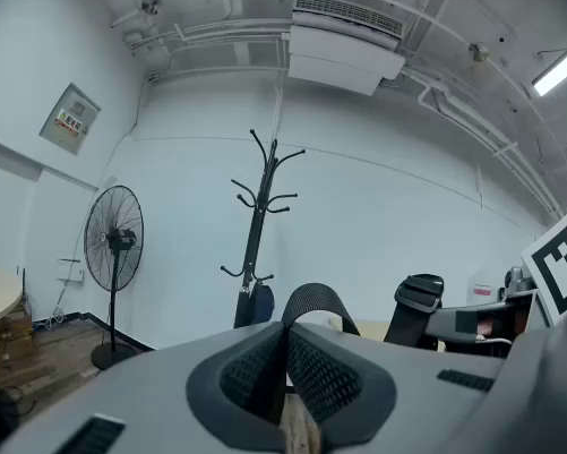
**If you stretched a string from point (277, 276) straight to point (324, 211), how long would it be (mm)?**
Looks like 698 mm.

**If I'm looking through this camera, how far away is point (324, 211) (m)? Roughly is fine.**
Somewhere near 1.50 m.

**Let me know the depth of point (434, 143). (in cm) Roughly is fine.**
The camera is 171 cm from point (434, 143).

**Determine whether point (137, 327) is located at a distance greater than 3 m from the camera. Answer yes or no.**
No

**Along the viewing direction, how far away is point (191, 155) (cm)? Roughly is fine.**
About 159 cm.

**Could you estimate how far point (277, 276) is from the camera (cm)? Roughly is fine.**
136 cm.

